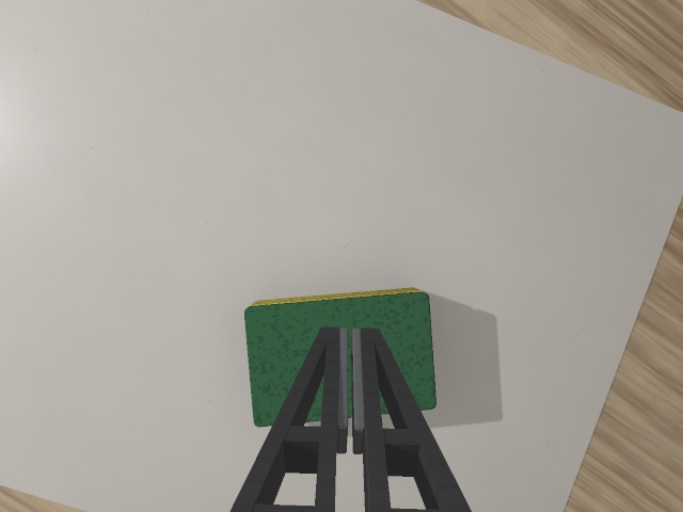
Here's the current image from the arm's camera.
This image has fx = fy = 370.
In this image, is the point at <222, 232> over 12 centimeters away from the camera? yes
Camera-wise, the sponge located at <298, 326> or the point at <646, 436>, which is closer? sponge located at <298, 326>
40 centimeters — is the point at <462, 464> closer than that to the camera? yes
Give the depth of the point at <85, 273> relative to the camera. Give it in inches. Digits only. 8.8
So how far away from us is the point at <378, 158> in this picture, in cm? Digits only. 23.2
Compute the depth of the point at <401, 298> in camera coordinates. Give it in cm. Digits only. 20.7
